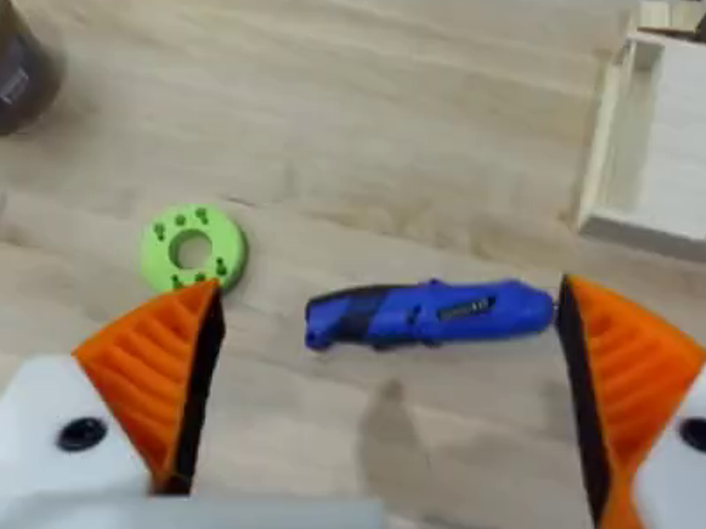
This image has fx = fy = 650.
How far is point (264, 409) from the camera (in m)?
0.54
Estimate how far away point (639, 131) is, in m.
0.55
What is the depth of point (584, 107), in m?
0.61
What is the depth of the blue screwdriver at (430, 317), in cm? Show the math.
Actual span ≈ 5.2 cm
Endpoints: (429, 282), (431, 345)
Span in pixels = √((431 − 429)² + (345 − 282)²) = 63 px
Distance = focal length × actual span ÷ span in pixels = 650 × 5.2 ÷ 63 = 53.7 cm
